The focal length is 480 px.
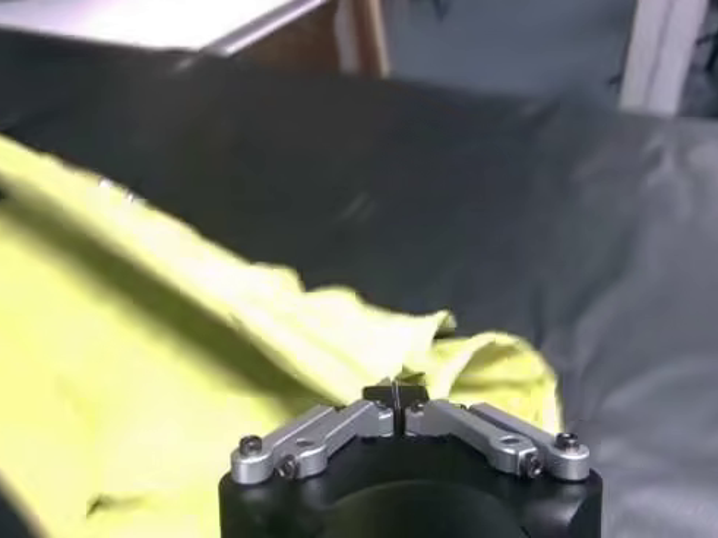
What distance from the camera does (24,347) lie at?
1.158ft

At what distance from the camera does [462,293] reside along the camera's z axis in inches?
12.87

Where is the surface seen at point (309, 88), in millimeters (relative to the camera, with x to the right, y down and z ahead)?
(-60, -217, 584)

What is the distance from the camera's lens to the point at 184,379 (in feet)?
0.972

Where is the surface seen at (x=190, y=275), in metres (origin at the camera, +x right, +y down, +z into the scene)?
(-0.102, 0.004, 0.293)

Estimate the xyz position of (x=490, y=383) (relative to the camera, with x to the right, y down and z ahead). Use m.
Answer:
(0.071, 0.062, 0.258)

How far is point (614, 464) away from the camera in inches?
9.17

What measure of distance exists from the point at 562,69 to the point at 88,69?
6.870 feet

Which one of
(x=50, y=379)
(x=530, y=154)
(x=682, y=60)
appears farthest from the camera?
(x=682, y=60)

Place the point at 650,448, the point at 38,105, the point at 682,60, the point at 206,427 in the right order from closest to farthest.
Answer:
1. the point at 650,448
2. the point at 206,427
3. the point at 38,105
4. the point at 682,60

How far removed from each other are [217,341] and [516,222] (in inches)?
9.15

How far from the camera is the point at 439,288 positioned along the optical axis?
33.3cm

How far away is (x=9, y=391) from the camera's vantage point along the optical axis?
32.3cm

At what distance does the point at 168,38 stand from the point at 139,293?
66.6 cm

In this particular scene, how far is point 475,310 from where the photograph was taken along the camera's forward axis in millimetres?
314

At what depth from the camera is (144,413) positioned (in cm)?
29.4

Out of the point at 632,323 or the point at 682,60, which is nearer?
the point at 632,323

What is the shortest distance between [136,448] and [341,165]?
291mm

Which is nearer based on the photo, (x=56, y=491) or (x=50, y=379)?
(x=56, y=491)

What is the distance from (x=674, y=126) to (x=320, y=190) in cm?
31.6

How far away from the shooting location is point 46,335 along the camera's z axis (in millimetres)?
356

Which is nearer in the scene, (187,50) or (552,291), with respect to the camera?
(552,291)

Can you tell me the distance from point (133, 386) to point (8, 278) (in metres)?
0.193
